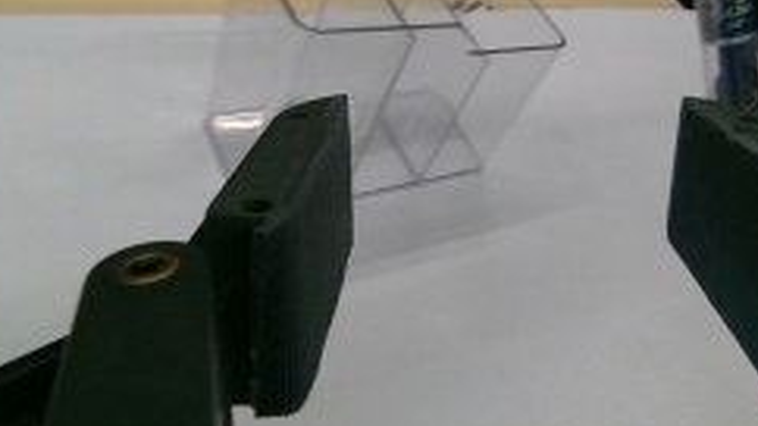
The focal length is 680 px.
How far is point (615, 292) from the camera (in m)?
0.33
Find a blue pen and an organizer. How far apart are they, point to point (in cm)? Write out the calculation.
Blue pen: at (737, 79), depth ≈ 14.7 cm
Organizer: at (386, 14), depth ≈ 24.4 cm
Difference in the image plane ≈ 9.3 cm
Depth difference = 24.4 - 14.7 = 9.7 cm
Distance = √(difference in the image plane² + depth difference²) = √(9.3² + 9.7²) = 13.4 cm
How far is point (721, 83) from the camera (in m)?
0.15
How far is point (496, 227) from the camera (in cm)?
32.7
